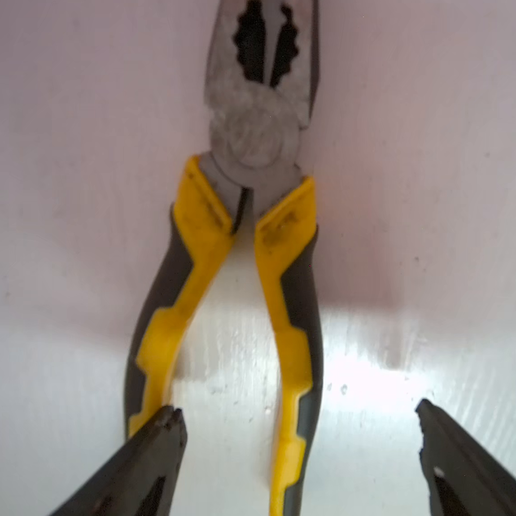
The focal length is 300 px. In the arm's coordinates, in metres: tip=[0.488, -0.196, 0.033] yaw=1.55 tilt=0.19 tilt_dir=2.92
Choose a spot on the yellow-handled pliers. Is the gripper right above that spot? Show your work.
Yellow-handled pliers: pixel (261, 66)
Going straight down, the gripper lands at: (297, 424)
Error right in the image ≈ -0.007 m
Error up in the image ≈ 0.095 m
Image right, in the arm's axes = (cos(yaw), sin(yaw)) = (cos(1.55), sin(1.55)) = (0.021, 1.000)
Image up, in the arm's axes = (-sin(yaw), cos(yaw)) = (-1.000, 0.021)
Move = error right × image right + error up × image up = -0.007 × (0.021, 1.000) + 0.095 × (-1.000, 0.021) = (-0.095, -0.005) m
Goal = tip + move = (0.488, -0.196) + (-0.095, -0.005) = (0.393, -0.201) m
Length of the move = √((-0.095)² + (-0.005)²) = 0.095 m
Lined up (within 0.02 m)? 0.095 ≥ 0.02, so no
